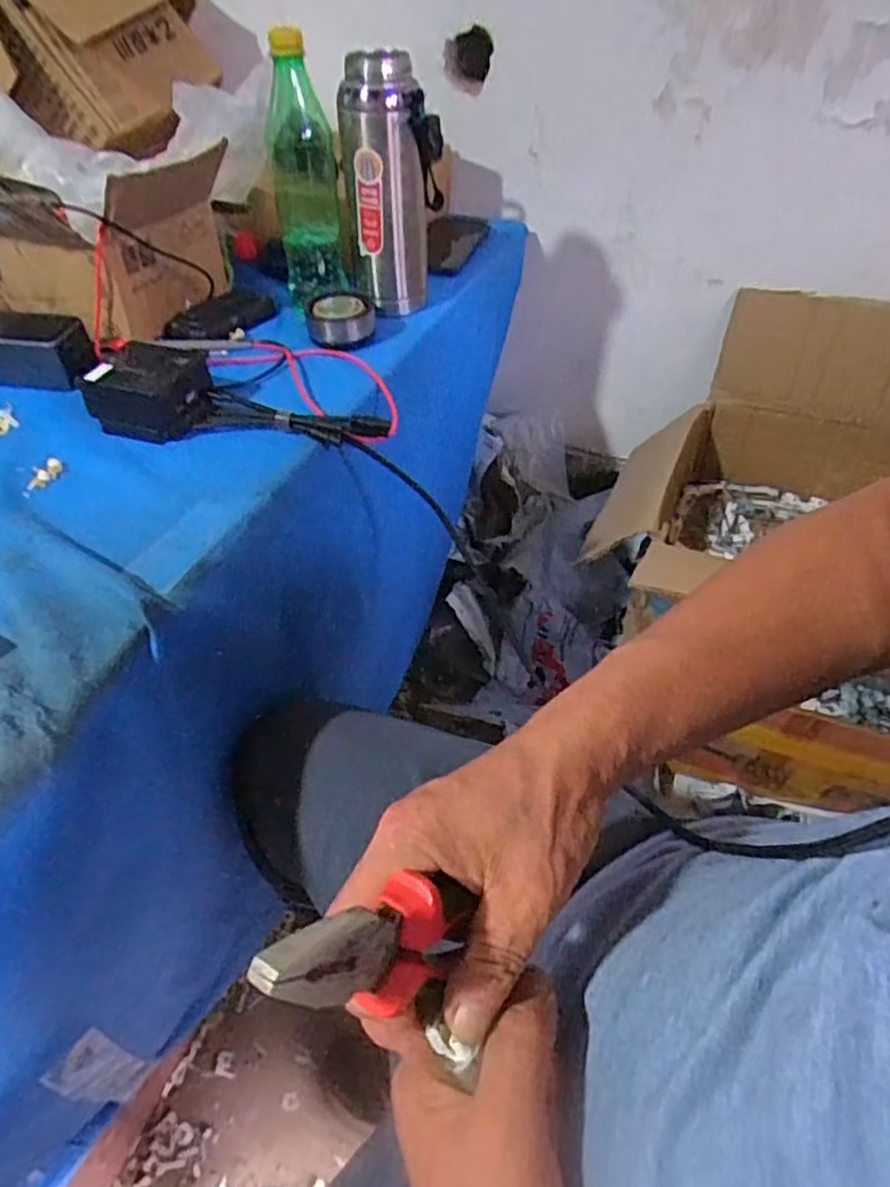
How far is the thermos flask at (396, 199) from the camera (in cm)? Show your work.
Endpoints: (383, 49), (406, 315)
Physical size ≈ 26.3 cm
Size in the image = √((406 − 383)² + (315 − 49)²) = 267 px
Focal length ≈ 710 px
Depth = focal length × physical size ÷ size in the image = 710 × 26.3 ÷ 267 = 69.9 cm
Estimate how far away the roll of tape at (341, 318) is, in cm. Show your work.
Endpoints: (306, 321), (376, 321)
Physical size ≈ 7.0 cm
Size in the image = 376 − 306 = 70 px
Depth = focal length × physical size ÷ size in the image = 710 × 7.0 ÷ 70 = 71.0 cm
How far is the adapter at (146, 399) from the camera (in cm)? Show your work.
Endpoints: (78, 386), (213, 386)
Physical size ≈ 11.3 cm
Size in the image = 213 − 78 = 135 px
Depth = focal length × physical size ÷ size in the image = 710 × 11.3 ÷ 135 = 59.4 cm
